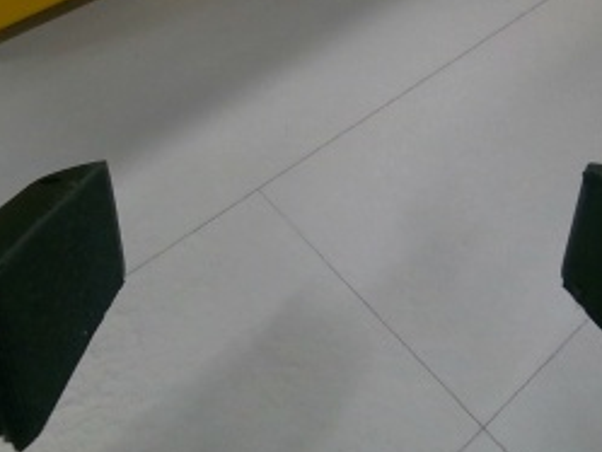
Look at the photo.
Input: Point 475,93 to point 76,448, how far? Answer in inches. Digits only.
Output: 6.5
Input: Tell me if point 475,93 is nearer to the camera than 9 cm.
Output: no
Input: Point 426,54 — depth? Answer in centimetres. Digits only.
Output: 19.6
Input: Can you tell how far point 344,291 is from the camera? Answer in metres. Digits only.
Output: 0.148
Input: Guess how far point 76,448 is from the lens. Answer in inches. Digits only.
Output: 5.0
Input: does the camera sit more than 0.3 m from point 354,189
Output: no
